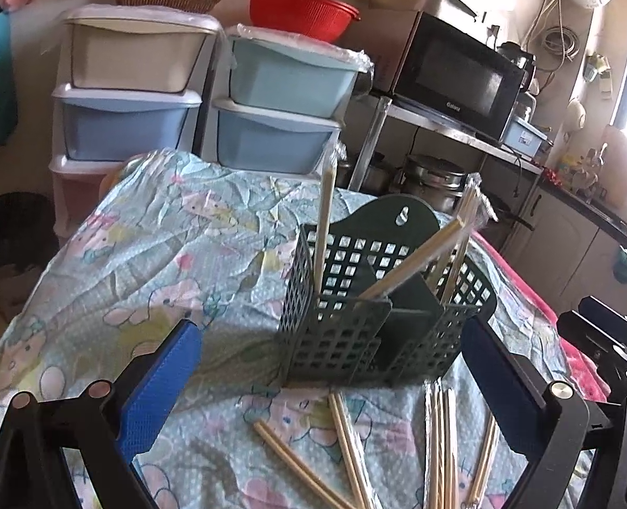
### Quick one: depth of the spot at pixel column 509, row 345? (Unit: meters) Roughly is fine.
0.37 meters

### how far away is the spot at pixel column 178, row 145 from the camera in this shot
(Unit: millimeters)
679 millimeters

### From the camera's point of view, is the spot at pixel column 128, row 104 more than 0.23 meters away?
yes

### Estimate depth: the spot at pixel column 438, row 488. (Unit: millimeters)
194 millimeters

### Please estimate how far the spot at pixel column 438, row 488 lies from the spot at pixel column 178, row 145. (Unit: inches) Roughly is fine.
31 inches

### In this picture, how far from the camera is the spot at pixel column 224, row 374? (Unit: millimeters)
251 millimeters

